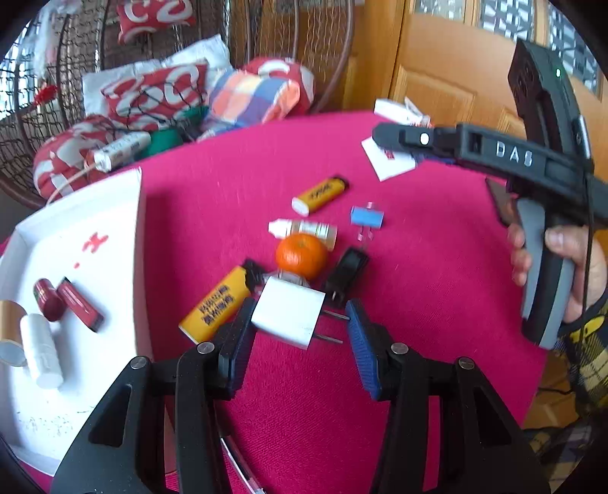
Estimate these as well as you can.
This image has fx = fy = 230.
Give me the depth of the black plug seen at (345, 272).
a: 33.1 cm
b: 65.6 cm
c: 16.7 cm
c
How far does the blue binder clip seen at (366, 217) lie from the point of view of this shot?
a: 50.8 cm
b: 110.1 cm
c: 23.4 cm
d: 238.8 cm
c
What's the range from the camera to the white plug adapter seen at (288, 317)?
a: 5.6 cm
b: 10.0 cm
c: 3.1 cm
d: 18.0 cm
b
For this image, is the camera closer to the dropper bottle seen at (304, 230) or not, when compared with the surface at (281, 315)?
a: Yes
b: No
b
Is the white tray seen at (113, 212) nearer to the camera than the yellow lighter seen at (216, 306), or the other way round?
a: the white tray
b: the yellow lighter
b
